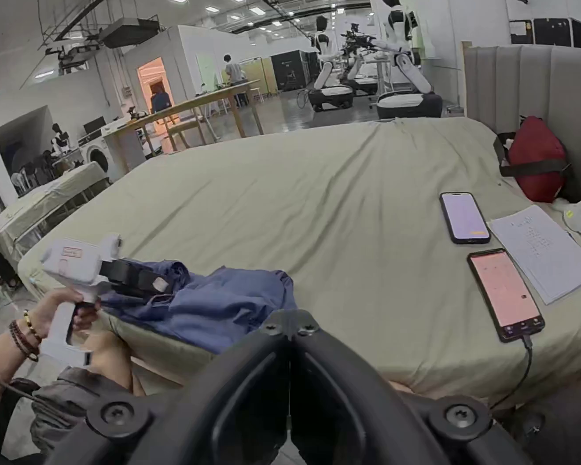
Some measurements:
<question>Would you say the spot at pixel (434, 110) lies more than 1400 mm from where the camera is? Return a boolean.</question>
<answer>True</answer>
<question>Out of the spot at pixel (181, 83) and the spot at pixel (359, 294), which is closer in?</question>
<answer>The spot at pixel (359, 294).</answer>
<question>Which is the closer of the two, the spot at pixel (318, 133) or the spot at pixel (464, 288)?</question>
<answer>The spot at pixel (464, 288).</answer>
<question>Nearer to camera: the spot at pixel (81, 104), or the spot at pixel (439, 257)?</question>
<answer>The spot at pixel (439, 257).</answer>
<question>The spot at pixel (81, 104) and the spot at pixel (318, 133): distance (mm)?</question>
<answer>8139 mm.</answer>
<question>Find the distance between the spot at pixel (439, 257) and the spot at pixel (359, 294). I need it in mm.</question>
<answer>155 mm.</answer>
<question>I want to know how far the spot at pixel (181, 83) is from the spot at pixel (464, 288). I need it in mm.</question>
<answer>8042 mm.</answer>
